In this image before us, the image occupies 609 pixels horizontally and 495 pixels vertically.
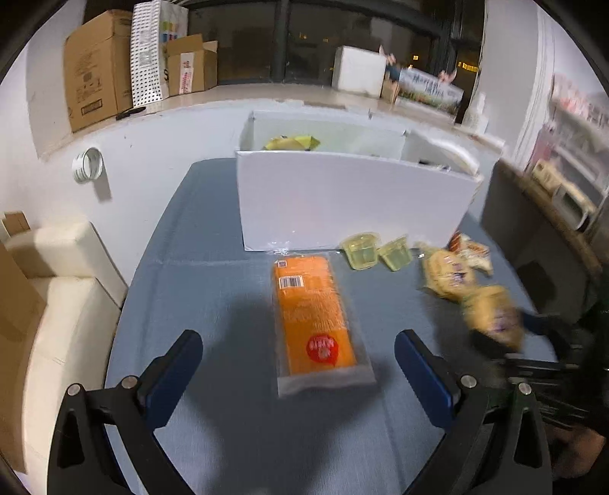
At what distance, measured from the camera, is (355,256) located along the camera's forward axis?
0.253 metres

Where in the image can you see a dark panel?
[533,229]

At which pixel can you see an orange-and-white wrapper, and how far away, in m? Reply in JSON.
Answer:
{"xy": [470, 249], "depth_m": 0.282}

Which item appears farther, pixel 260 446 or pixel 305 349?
pixel 305 349

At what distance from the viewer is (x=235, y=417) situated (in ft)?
0.483

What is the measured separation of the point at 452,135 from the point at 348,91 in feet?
1.380

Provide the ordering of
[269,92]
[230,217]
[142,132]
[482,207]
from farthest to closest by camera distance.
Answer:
[482,207] → [269,92] → [142,132] → [230,217]

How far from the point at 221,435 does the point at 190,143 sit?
1.664 feet

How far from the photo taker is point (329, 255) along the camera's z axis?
27.3cm

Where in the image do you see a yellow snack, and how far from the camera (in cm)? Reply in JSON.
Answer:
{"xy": [293, 143], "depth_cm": 21.5}

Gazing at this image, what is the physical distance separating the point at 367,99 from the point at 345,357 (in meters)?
0.719

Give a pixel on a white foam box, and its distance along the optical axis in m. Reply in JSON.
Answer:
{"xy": [360, 71], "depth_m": 0.592}

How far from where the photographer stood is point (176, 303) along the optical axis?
0.210 metres

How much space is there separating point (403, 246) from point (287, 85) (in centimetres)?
76.3

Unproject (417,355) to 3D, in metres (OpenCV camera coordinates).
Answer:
(0.049, 0.038, 0.084)

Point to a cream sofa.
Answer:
(65, 282)

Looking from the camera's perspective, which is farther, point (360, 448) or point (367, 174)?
point (367, 174)

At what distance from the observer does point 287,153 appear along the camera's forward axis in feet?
0.599

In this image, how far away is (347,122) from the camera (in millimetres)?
344

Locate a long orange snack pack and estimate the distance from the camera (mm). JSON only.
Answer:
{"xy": [312, 308], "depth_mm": 207}

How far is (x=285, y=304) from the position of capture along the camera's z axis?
0.210m

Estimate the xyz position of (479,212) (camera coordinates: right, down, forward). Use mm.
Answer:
(631, -181, 637)

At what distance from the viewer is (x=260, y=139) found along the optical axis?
0.353m
